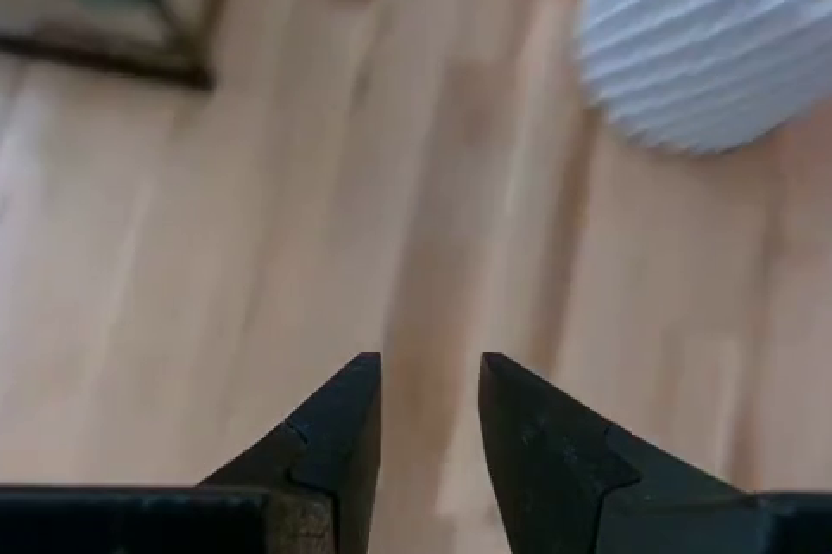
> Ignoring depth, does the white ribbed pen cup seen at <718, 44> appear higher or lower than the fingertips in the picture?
higher
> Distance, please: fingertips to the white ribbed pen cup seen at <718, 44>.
~17.9 centimeters
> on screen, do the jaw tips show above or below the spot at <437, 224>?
below
